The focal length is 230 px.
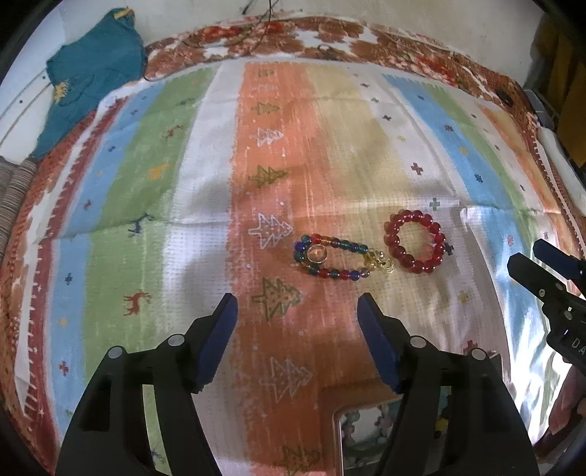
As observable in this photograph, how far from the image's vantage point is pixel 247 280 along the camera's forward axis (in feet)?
0.634

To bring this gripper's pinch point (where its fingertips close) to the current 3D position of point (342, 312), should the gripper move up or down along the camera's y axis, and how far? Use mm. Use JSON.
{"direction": "down", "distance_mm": 27}

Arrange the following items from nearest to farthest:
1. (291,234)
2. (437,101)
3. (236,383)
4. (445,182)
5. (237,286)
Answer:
1. (236,383)
2. (237,286)
3. (291,234)
4. (445,182)
5. (437,101)

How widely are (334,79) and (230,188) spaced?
1.060ft

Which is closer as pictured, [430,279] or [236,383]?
[236,383]

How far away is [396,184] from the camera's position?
24.3cm

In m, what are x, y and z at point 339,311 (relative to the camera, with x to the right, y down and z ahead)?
(0.037, 0.061, 0.188)

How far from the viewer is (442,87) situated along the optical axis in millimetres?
429

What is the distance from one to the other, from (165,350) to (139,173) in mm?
271

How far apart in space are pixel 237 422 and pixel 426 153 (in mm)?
392

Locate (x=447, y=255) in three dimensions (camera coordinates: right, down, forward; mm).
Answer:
(167, 15, 210)

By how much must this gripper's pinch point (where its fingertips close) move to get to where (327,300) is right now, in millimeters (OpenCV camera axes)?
(27, 17, 62)

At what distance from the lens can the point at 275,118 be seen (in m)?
0.287

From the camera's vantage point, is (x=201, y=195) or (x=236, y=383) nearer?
(x=236, y=383)

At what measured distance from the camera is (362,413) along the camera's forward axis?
5.58 inches

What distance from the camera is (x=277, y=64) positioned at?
1.233ft

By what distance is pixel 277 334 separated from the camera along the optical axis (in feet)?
0.570

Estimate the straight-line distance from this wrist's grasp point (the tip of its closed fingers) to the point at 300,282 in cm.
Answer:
6.7

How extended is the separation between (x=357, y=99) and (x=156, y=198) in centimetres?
34.9

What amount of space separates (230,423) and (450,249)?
278mm

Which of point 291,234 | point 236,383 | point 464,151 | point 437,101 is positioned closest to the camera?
point 236,383

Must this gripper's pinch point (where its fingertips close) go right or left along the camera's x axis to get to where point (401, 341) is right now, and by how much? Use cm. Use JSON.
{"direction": "right", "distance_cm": 4.0}

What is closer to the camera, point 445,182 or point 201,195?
point 201,195

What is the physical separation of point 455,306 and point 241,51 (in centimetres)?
68.3

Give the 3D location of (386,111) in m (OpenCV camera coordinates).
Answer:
(0.153, -0.221, 0.316)

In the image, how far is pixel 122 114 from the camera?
31.4 centimetres

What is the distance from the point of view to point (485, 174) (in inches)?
10.94
